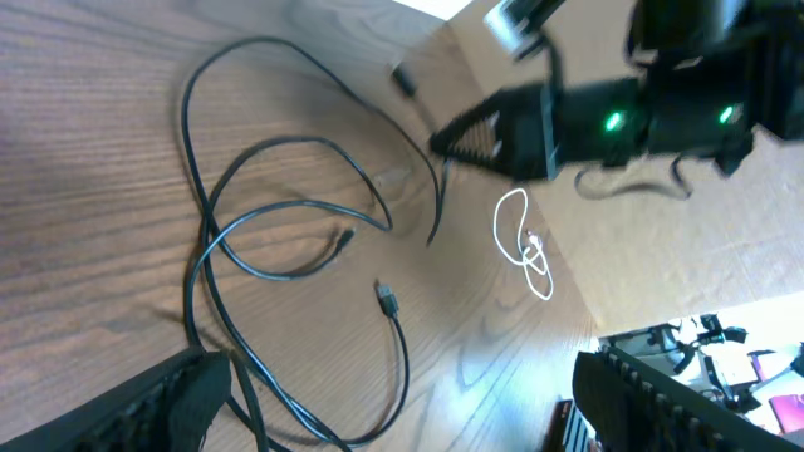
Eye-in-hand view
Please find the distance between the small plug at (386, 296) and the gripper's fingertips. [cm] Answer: 31.9 cm.
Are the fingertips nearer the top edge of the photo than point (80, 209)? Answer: No.
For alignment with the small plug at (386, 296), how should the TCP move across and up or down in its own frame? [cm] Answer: Left by 1.9 cm, down by 17.3 cm.
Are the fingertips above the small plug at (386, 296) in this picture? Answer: No.
